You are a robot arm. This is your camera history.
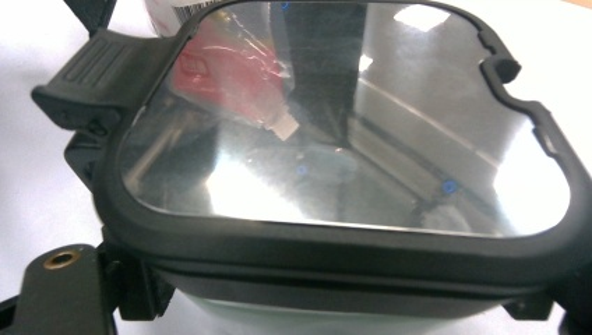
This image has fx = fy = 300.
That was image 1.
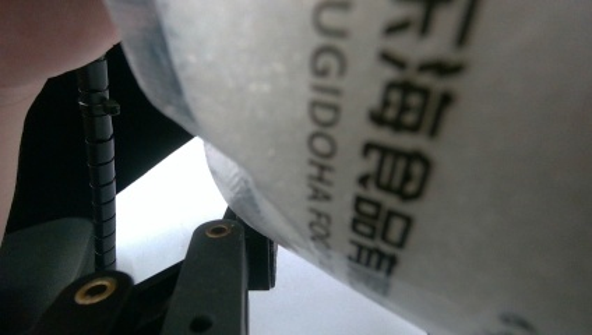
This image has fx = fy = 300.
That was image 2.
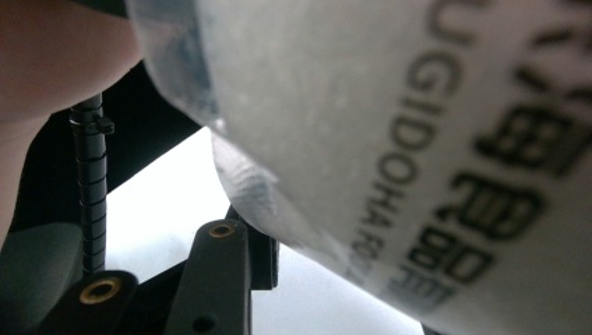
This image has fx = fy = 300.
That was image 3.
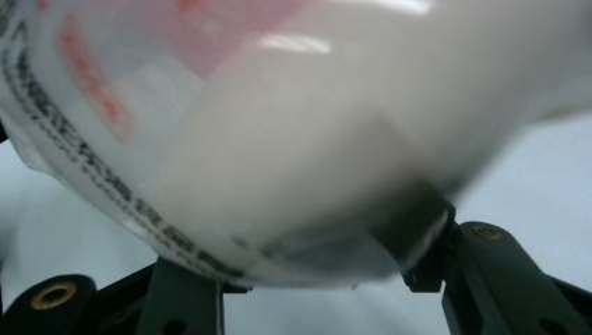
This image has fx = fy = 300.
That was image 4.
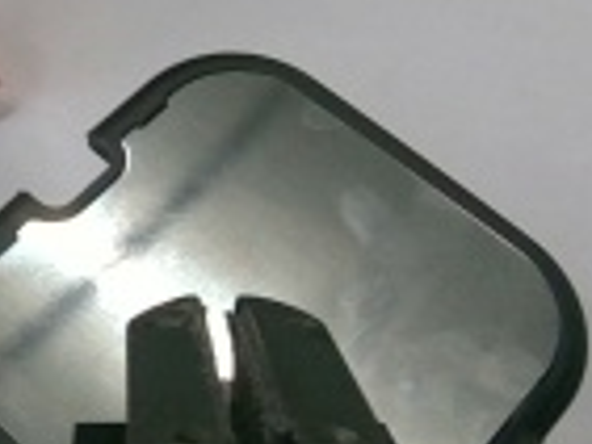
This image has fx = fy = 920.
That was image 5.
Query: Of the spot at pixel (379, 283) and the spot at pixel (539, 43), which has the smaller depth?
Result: spot at pixel (379, 283)
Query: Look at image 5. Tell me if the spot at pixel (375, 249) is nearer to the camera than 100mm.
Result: No
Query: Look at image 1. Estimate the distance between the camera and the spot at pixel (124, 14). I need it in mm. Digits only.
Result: 260
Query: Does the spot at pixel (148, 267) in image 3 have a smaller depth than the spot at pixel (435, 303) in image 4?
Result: No
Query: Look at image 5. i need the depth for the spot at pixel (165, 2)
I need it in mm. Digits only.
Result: 336
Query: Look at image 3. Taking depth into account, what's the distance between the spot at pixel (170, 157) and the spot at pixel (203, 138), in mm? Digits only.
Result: 45
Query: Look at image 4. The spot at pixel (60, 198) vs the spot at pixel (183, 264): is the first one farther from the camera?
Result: Yes
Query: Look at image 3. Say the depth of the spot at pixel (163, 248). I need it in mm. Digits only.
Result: 281
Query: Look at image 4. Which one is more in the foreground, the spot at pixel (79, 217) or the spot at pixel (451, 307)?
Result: spot at pixel (451, 307)
